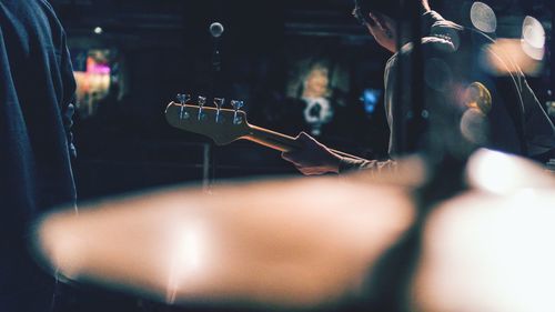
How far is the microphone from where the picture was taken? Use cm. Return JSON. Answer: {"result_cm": 321}
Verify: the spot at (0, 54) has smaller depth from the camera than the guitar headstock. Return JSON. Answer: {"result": true}
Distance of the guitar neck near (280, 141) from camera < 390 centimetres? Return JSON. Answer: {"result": true}
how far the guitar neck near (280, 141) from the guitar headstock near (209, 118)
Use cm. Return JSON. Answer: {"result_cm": 20}
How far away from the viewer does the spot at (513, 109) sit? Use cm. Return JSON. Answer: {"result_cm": 201}
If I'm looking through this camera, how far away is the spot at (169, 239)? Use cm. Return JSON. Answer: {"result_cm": 164}
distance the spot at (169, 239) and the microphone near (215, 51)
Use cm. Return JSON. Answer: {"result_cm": 166}
